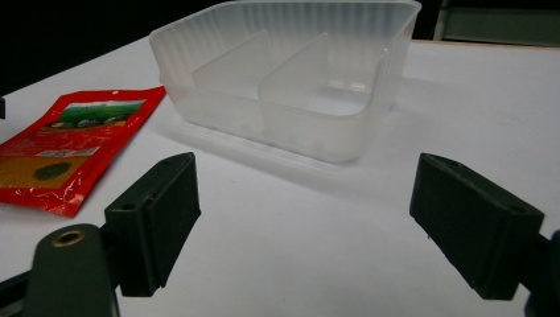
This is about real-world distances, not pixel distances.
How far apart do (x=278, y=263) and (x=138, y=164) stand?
176 mm

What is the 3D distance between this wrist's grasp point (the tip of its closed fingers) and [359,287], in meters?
0.09

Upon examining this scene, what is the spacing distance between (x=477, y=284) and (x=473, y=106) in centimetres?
26.3

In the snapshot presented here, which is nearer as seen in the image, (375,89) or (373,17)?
(375,89)

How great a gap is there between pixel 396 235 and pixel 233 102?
6.56 inches

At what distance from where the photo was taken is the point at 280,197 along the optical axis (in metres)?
0.22

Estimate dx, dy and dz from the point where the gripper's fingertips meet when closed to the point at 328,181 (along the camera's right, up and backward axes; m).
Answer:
(0.029, -0.012, -0.113)

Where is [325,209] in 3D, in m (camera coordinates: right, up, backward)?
(0.033, -0.037, -0.206)

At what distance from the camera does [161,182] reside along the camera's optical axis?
0.250 feet

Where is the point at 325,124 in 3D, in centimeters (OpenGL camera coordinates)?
(3.4, 2.4, -21.0)

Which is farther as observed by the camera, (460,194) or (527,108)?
(527,108)

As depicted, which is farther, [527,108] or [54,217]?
[527,108]

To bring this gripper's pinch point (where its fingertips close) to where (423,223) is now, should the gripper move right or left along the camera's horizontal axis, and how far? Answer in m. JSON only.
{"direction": "right", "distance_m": 0.038}

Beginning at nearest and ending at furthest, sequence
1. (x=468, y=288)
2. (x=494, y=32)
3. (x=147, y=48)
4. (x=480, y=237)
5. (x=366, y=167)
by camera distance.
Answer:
(x=480, y=237) < (x=468, y=288) < (x=366, y=167) < (x=147, y=48) < (x=494, y=32)

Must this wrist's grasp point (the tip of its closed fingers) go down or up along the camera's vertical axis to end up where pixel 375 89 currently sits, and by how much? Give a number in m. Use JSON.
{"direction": "up", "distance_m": 0.053}

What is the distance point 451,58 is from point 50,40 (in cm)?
100.9

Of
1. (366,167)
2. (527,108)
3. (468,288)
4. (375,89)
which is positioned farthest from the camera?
(527,108)

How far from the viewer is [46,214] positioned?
9.42 inches

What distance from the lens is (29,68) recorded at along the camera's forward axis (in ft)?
2.55

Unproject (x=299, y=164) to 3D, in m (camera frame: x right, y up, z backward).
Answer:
(0.017, -0.005, -0.245)

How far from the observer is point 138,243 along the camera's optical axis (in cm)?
6.5

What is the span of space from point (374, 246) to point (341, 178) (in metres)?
0.06

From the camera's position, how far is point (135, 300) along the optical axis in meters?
0.17

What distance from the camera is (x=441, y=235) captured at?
85 millimetres

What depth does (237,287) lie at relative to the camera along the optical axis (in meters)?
0.17

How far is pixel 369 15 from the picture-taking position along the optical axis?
11.09 inches

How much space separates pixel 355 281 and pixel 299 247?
40 millimetres
